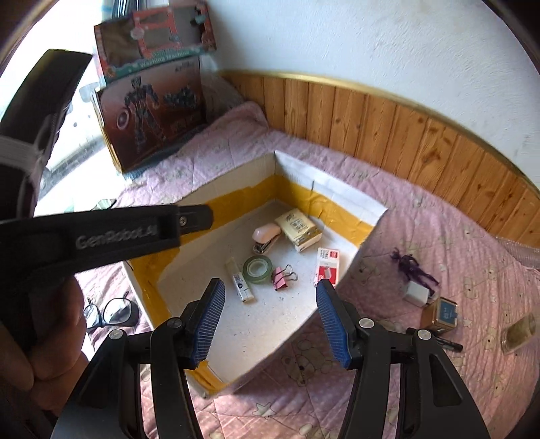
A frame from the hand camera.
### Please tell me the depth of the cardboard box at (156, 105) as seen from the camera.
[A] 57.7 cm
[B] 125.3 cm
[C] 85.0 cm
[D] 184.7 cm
A

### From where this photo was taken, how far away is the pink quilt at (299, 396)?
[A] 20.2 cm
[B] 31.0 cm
A

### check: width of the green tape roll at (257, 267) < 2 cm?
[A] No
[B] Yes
A

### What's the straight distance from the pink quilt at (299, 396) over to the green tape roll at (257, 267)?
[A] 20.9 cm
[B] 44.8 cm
A

